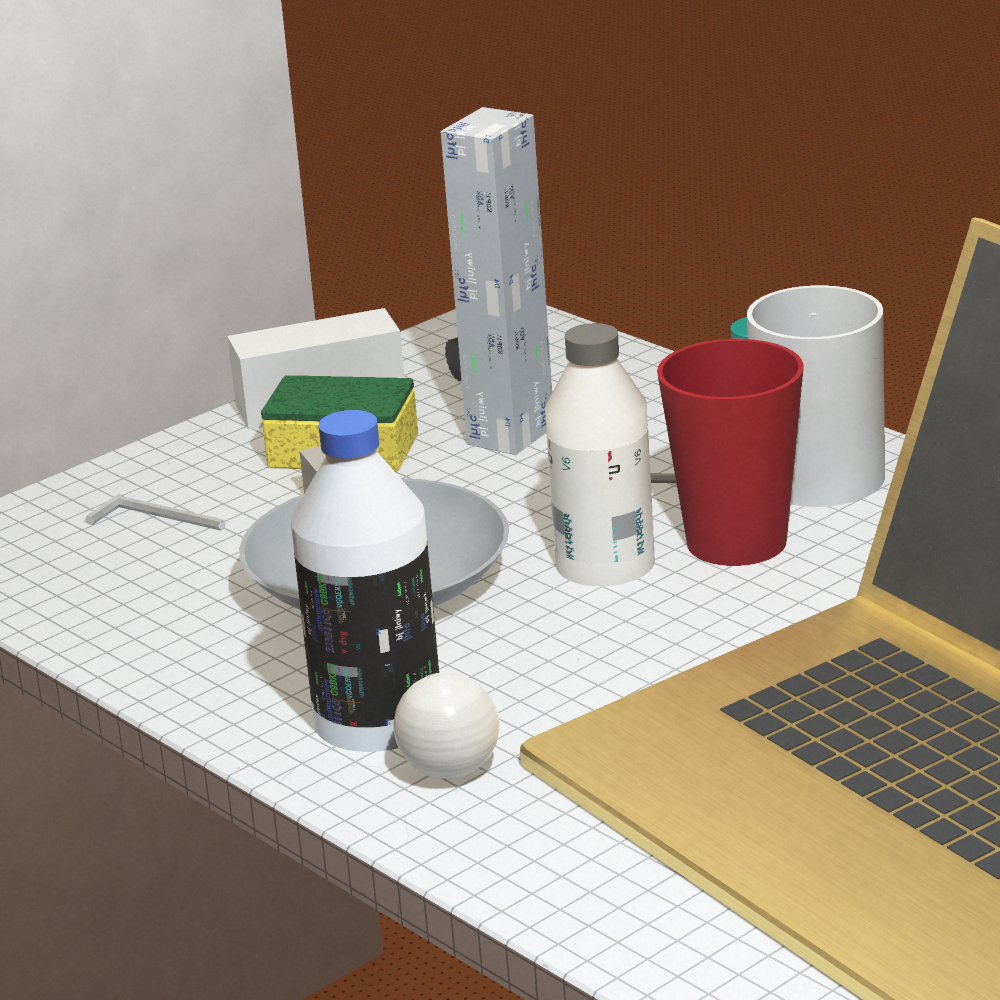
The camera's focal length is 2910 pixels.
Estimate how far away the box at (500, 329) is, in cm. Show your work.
Real span: about 21.8 cm
Endpoints: (486, 108), (509, 453)
Span in pixels = sqrt((509 - 486)^2 + (453 - 108)^2) = 346 px
Depth = focal length * real span / span in pixels = 2910 * 21.8 / 346 = 183.3 cm
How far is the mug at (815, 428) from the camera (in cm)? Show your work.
Real span: about 13.5 cm
Endpoints: (814, 286), (817, 506)
Span in pixels = sqrt((817 - 814)^2 + (506 - 286)^2) = 220 px
Depth = focal length * real span / span in pixels = 2910 * 13.5 / 220 = 178.6 cm
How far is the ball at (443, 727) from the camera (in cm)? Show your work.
Real span: about 5.4 cm
Endpoints: (409, 762), (483, 688)
Span in pixels = sqrt((483 - 409)^2 + (762 - 688)^2) = 105 px
Depth = focal length * real span / span in pixels = 2910 * 5.4 / 105 = 149.7 cm
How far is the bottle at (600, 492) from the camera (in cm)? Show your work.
Real span: about 15.2 cm
Endpoints: (590, 323), (606, 585)
Span in pixels = sqrt((606 - 590)^2 + (585 - 323)^2) = 262 px
Depth = focal length * real span / span in pixels = 2910 * 15.2 / 262 = 168.8 cm
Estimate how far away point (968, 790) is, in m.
1.431
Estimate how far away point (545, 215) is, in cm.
413.9
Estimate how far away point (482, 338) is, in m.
1.808
